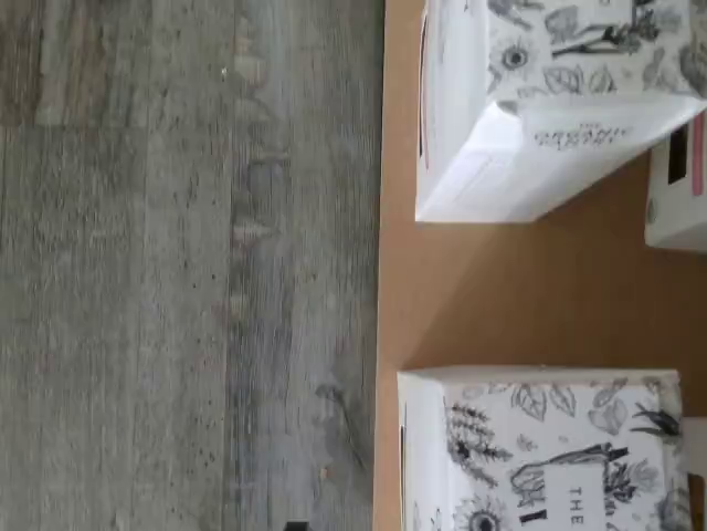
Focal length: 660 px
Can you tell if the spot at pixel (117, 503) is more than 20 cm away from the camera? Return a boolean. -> True
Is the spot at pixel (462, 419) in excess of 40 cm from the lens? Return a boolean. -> False
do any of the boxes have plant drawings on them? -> yes, they do
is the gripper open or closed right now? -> can't tell from this view
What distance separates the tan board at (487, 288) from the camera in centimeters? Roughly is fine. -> ~36 cm.
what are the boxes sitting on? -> they're on a flat brown surface that looks like cardboard.
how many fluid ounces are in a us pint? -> 16 fluid ounces
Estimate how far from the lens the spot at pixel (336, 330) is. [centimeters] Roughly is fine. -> ~43 cm.
